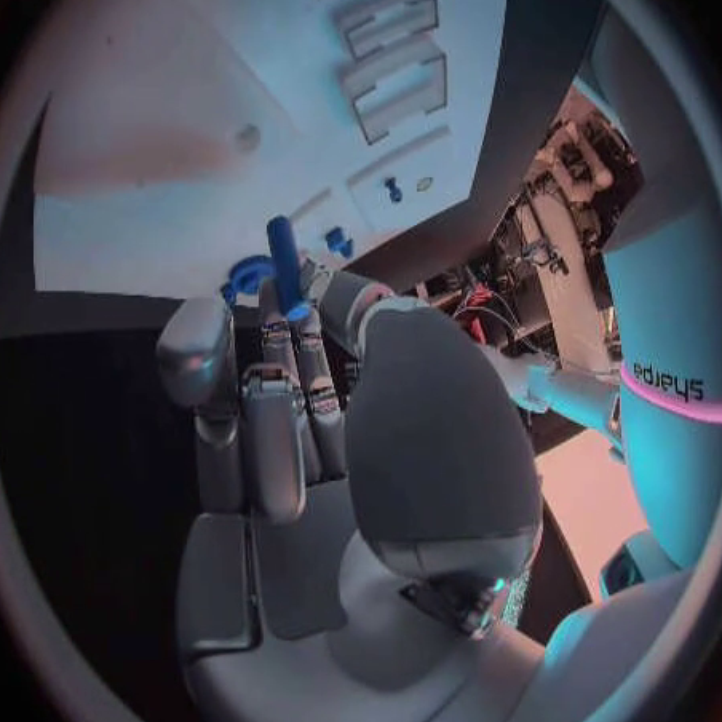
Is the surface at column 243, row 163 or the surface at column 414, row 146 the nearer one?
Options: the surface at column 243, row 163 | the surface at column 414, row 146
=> the surface at column 243, row 163
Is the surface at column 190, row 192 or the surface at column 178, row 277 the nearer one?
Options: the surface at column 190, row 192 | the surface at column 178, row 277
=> the surface at column 190, row 192
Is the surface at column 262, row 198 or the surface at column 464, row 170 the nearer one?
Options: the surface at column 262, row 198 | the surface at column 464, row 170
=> the surface at column 262, row 198
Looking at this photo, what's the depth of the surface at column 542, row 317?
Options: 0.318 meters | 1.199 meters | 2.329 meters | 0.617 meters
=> 1.199 meters
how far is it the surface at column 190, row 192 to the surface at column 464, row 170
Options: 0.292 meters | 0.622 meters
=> 0.292 meters
